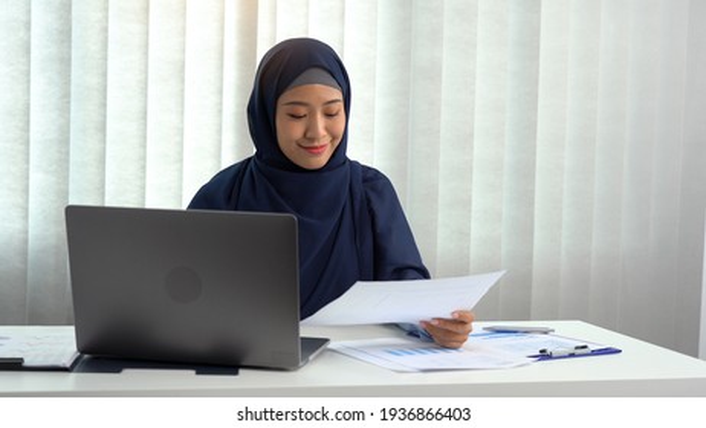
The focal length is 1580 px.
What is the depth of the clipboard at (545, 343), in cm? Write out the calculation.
Endpoints: (469, 340), (620, 352)
Physical size ≈ 27.4 cm
Apparent size = sqrt((620 - 469)^2 + (352 - 340)^2) = 151 px
Distance = focal length * physical size / apparent size = 1580 * 27.4 / 151 = 286.7 cm
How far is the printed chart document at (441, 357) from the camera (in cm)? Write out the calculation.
Endpoints: (342, 354), (519, 356)
Physical size ≈ 30.7 cm
Apparent size = sqrt((519 - 342)^2 + (356 - 354)^2) = 177 px
Distance = focal length * physical size / apparent size = 1580 * 30.7 / 177 = 274.0 cm
